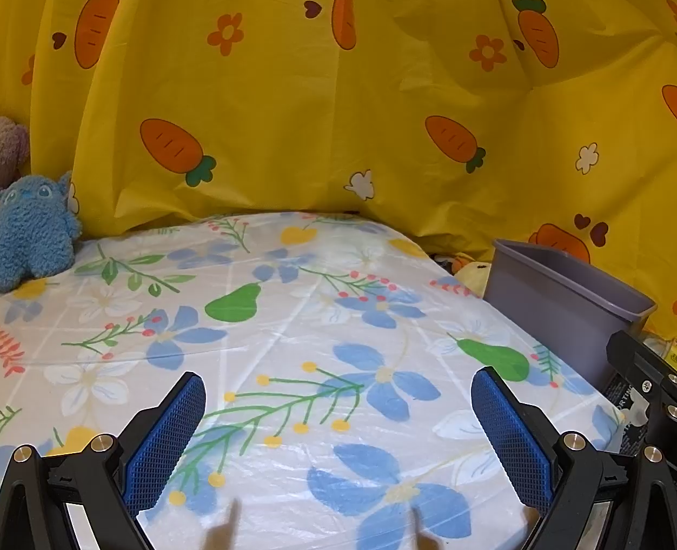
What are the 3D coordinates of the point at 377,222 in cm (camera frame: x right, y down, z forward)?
(7.6, -10.3, 63.9)

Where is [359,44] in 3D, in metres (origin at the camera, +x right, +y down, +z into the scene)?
(0.036, -0.394, 0.460)

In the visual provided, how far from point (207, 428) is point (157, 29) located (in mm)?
596

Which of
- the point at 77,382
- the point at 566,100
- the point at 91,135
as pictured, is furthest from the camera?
the point at 566,100

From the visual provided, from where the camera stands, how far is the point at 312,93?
459mm

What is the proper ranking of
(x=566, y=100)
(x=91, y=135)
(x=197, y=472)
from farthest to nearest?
(x=566, y=100), (x=91, y=135), (x=197, y=472)

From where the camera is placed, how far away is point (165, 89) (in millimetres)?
447

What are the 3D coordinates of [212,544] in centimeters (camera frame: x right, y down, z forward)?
(-7.0, 15.0, 12.8)

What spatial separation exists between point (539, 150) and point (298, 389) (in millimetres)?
695

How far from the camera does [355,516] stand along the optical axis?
15.8cm

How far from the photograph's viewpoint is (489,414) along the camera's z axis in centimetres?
8.9

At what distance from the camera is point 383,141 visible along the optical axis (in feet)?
1.907

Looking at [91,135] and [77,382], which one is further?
[91,135]

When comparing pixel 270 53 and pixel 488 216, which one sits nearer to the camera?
pixel 270 53

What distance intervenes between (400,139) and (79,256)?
621mm

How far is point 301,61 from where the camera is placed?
0.432m

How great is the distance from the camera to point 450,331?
1.142 feet

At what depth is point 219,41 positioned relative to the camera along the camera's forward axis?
44.3 centimetres

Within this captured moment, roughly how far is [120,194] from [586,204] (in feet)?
2.762

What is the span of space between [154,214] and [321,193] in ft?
0.987

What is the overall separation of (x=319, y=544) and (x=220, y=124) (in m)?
0.591

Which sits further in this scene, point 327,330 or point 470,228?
point 470,228

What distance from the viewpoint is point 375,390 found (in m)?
0.262
